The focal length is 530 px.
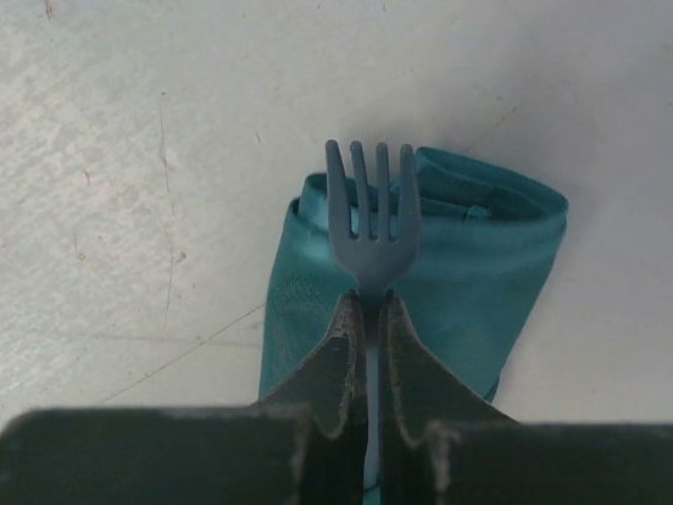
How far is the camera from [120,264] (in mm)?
201

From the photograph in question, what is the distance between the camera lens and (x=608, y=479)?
0.03 metres

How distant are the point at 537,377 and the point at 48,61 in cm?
21.5

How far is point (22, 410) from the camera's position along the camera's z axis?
0.763 ft

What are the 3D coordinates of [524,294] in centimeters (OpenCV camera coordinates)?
(6.7, 1.5, 18.2)

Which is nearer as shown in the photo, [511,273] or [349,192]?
[349,192]

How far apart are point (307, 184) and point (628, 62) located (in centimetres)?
11.3

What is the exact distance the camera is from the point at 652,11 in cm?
15.7

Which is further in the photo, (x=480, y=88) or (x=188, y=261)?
(x=188, y=261)

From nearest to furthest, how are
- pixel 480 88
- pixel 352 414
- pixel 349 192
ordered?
1. pixel 352 414
2. pixel 349 192
3. pixel 480 88

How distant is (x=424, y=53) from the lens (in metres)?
0.17

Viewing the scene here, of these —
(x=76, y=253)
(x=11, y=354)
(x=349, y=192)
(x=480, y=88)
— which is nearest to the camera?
(x=349, y=192)

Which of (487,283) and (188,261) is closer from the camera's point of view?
(487,283)

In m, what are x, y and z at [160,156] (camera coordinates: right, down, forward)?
(-0.059, -0.033, 0.183)

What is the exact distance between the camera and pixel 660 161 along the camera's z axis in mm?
177

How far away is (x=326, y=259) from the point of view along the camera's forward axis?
0.16 m

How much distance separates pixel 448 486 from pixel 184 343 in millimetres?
197

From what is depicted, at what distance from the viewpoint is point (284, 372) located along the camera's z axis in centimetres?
18.5

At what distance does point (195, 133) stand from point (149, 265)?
5.4 centimetres

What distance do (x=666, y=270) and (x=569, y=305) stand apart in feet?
0.13

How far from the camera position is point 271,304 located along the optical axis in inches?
7.23

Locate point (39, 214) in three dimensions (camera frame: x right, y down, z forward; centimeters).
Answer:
(-10.5, -1.4, 19.4)

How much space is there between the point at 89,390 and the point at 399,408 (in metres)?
0.19
